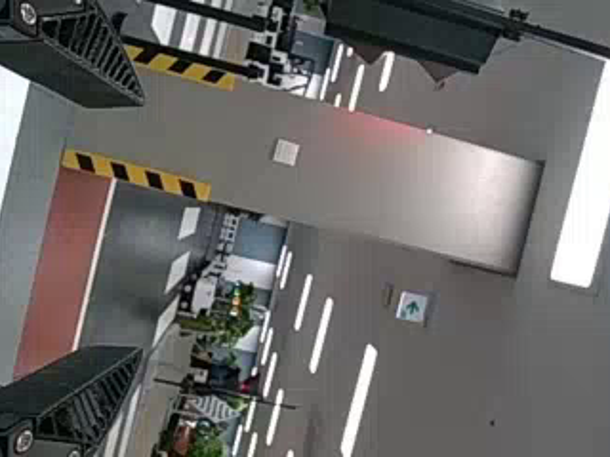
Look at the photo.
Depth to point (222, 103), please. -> 87.1 inches.
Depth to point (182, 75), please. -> 85.9 inches.
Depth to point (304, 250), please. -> 254.4 inches.
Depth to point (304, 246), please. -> 254.8 inches.
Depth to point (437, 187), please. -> 94.0 inches.
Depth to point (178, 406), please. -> 265.6 inches.
